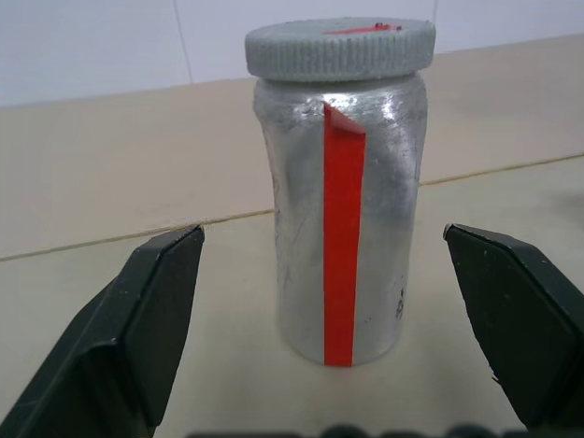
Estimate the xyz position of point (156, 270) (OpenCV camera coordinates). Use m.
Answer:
(-0.026, 0.010, 0.069)

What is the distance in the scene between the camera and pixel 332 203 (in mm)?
102

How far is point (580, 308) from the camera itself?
0.204ft

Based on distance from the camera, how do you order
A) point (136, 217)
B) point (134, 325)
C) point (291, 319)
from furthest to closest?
point (136, 217), point (291, 319), point (134, 325)

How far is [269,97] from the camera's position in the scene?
0.316 ft

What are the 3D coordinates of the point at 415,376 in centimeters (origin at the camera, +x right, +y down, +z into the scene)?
(4.3, 5.5, 12.8)

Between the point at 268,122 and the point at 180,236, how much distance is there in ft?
0.127

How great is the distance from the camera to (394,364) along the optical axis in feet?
0.437

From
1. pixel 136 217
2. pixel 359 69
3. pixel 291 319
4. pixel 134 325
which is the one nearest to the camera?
pixel 134 325

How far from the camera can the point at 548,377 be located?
2.49 inches

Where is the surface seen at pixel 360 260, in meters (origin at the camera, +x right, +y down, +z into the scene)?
(0.021, 0.012, 0.111)

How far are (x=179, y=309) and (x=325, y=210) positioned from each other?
0.047 m

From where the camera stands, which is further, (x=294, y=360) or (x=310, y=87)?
(x=294, y=360)

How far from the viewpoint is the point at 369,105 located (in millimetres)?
90

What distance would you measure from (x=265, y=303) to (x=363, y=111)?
0.101 m

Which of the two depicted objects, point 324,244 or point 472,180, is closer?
point 324,244

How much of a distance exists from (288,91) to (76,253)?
0.180m

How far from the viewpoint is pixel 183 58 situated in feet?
1.862

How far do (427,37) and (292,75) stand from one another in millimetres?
35

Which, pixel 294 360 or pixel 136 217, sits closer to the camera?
pixel 294 360

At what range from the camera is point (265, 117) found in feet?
0.325

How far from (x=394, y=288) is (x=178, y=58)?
1.841 ft

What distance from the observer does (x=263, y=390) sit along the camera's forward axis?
0.422 feet
